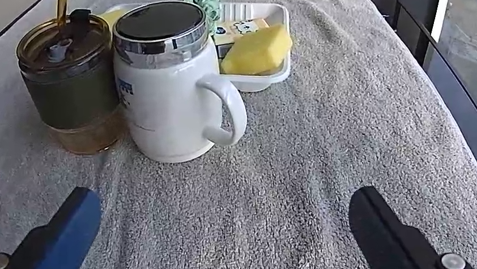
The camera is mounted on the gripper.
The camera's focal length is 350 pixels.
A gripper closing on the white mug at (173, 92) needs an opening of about 0.082 m.
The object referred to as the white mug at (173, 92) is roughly 0.135 m long.
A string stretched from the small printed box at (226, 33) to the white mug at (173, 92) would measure 0.191 m.
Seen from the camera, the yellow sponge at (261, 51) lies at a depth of 0.359 m.
